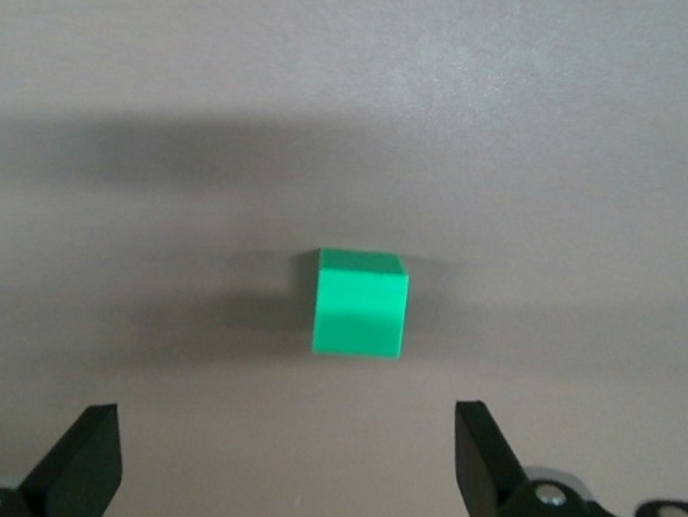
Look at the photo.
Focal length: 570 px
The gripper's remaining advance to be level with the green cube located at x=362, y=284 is 6.2 cm.
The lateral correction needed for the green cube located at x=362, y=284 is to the right.
